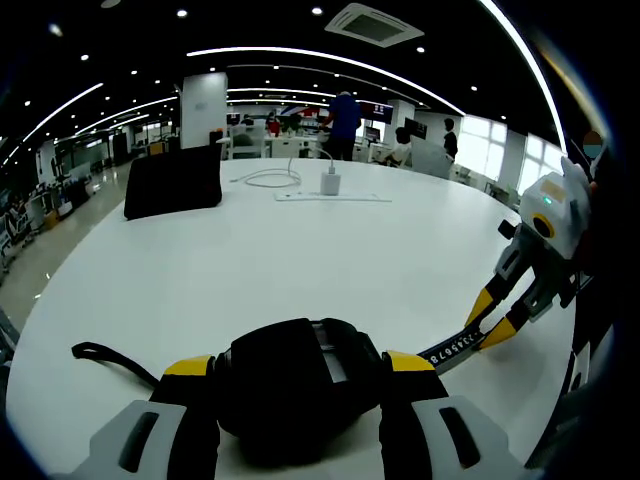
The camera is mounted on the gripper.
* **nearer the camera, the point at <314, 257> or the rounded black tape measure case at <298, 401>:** the rounded black tape measure case at <298, 401>
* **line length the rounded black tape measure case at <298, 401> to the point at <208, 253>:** 25 cm
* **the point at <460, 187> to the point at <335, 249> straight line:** 124 cm
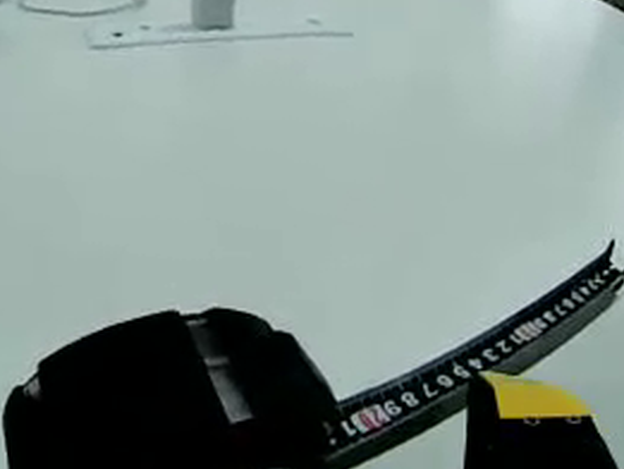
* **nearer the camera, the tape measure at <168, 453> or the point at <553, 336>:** the tape measure at <168, 453>
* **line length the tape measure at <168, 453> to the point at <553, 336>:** 21 cm
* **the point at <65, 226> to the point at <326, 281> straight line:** 14 cm
